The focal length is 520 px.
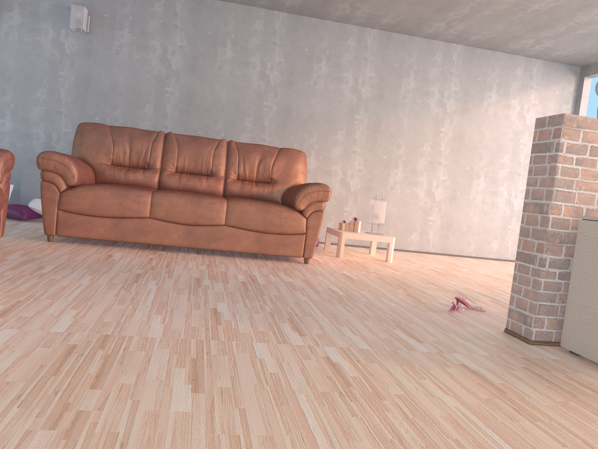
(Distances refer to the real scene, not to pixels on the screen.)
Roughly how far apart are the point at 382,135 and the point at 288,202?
214 centimetres

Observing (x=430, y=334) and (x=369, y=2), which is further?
(x=369, y=2)

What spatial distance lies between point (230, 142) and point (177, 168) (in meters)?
0.54

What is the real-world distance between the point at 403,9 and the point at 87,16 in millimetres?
3164

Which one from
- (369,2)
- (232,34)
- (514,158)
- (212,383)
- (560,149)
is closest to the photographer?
(212,383)

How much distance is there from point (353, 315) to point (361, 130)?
370 cm

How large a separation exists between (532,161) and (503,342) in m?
0.87

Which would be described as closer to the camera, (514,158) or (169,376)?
(169,376)

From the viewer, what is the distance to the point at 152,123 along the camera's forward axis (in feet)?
17.9

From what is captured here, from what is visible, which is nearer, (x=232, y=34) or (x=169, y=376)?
(x=169, y=376)

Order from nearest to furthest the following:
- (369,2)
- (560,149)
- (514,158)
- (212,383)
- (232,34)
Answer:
(212,383)
(560,149)
(369,2)
(232,34)
(514,158)

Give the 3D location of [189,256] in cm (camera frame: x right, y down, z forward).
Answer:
(-81, 24, 381)

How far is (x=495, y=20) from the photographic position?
513 centimetres

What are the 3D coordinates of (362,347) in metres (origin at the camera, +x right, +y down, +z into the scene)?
(0.25, 0.48, 2.03)

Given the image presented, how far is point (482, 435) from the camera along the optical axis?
136 centimetres

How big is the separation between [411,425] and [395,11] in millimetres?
4742

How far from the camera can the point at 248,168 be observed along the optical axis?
4665 mm

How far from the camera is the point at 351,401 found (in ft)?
4.87

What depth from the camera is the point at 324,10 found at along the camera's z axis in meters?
5.43

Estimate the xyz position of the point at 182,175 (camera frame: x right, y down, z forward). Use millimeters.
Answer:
(-1011, -423, 4493)

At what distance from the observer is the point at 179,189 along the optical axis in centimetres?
445

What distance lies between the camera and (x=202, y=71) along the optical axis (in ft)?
18.1

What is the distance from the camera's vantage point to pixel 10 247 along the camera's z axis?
334 cm
